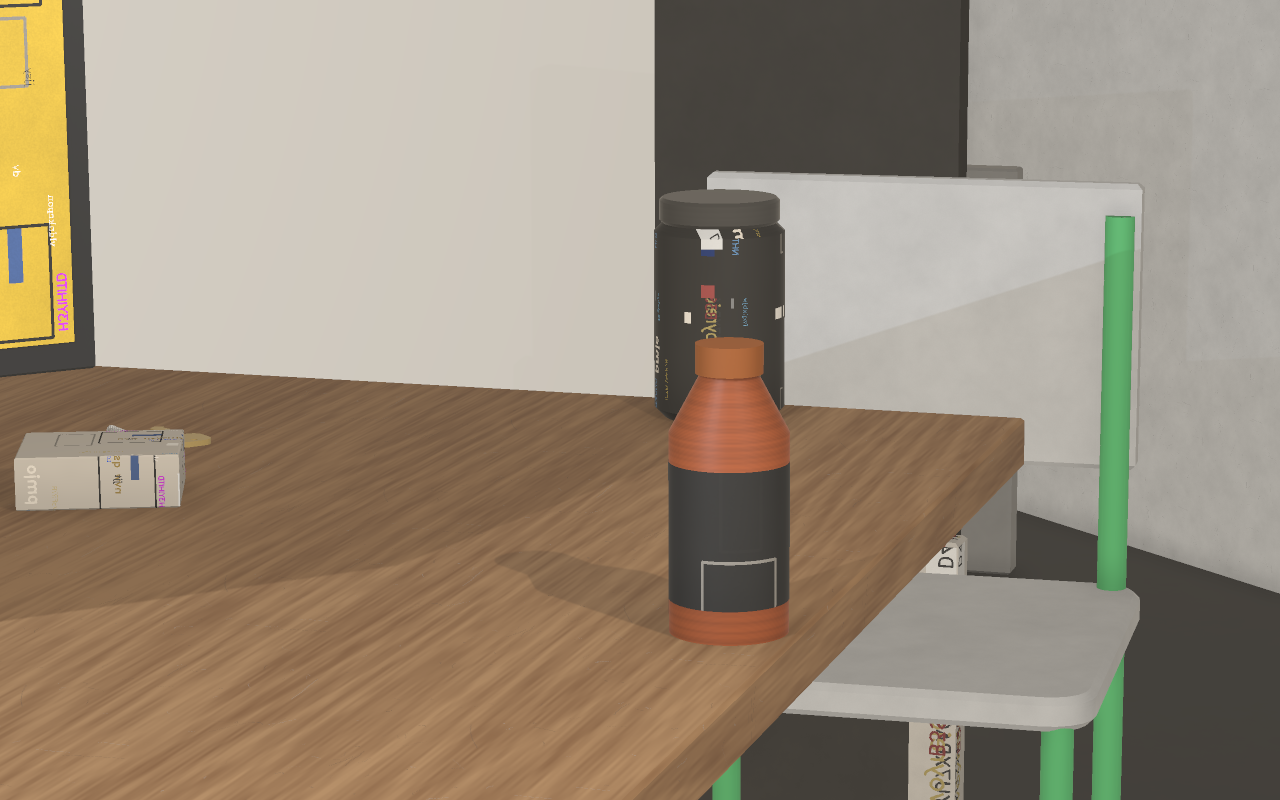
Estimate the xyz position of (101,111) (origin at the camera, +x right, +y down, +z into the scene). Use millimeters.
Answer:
(-789, -423, 4766)

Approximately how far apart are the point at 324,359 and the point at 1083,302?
83.98 inches

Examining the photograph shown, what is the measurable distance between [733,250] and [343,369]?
10.534 feet

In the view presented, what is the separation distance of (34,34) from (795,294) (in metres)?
1.891

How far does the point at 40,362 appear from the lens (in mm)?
1330

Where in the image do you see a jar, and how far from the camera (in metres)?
(716, 284), 1.867 metres

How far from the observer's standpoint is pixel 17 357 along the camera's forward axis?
1.324 metres

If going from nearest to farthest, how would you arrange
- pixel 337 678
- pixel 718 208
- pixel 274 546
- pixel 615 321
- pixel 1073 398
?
pixel 337 678, pixel 274 546, pixel 718 208, pixel 1073 398, pixel 615 321

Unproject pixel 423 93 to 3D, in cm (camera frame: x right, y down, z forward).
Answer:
(-33.5, -47.4, 502.6)

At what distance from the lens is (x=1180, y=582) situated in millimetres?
5027

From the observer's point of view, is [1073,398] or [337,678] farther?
[1073,398]

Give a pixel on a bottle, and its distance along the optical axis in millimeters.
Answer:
(729, 502), 1398 millimeters

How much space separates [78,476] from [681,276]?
0.387m

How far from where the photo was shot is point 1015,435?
1.883 m

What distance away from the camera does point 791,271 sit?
315.1 centimetres

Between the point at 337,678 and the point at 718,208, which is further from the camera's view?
the point at 718,208

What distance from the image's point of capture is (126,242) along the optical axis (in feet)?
15.810

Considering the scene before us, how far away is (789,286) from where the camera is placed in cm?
315.4

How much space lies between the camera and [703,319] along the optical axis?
1.872 m
